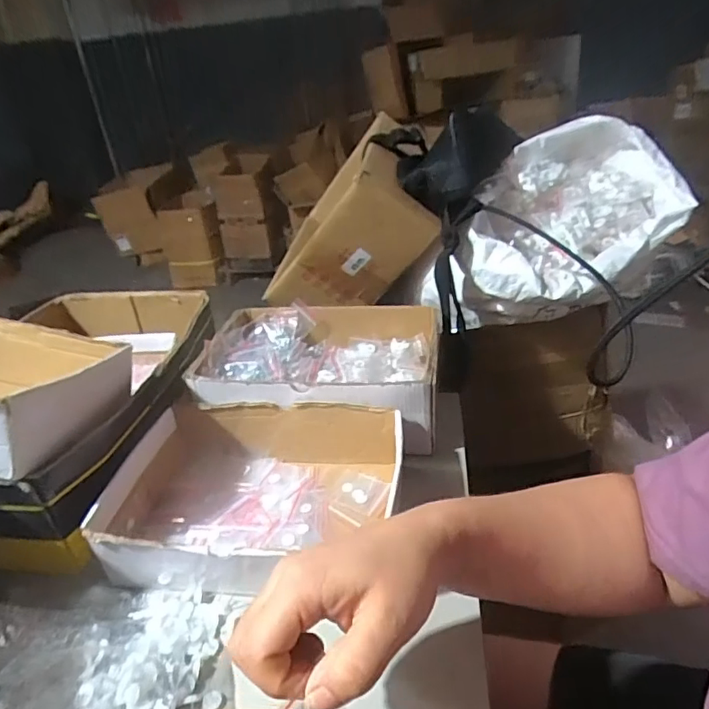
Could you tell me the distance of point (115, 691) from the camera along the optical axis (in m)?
0.331

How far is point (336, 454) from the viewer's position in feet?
1.758

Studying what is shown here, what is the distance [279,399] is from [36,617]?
0.831 feet

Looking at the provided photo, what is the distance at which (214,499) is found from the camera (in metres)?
0.500

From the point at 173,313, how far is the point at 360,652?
1.781ft

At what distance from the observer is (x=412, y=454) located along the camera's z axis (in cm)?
53.0

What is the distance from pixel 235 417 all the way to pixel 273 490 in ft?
0.275

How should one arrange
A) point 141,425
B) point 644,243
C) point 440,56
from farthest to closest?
point 440,56, point 644,243, point 141,425

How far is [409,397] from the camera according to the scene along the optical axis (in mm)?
496

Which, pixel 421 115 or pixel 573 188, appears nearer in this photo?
pixel 573 188

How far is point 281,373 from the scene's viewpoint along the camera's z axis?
1.937 ft

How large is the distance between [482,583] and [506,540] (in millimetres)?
41

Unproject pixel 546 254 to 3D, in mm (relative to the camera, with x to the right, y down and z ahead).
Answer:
(229, -119, 632)

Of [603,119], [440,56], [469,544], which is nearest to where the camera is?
[469,544]

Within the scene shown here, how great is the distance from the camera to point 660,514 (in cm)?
33.6

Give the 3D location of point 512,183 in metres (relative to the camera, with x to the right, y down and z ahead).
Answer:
(0.204, -0.221, 0.685)

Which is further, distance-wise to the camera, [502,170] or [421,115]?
[421,115]

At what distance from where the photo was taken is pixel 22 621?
0.371 m

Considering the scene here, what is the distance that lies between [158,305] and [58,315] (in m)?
0.146

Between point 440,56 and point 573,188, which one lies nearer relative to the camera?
point 573,188

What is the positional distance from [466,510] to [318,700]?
130 mm

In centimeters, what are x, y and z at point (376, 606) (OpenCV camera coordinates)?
(1.0, 11.9, 25.0)

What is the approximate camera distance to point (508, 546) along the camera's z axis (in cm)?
31.2
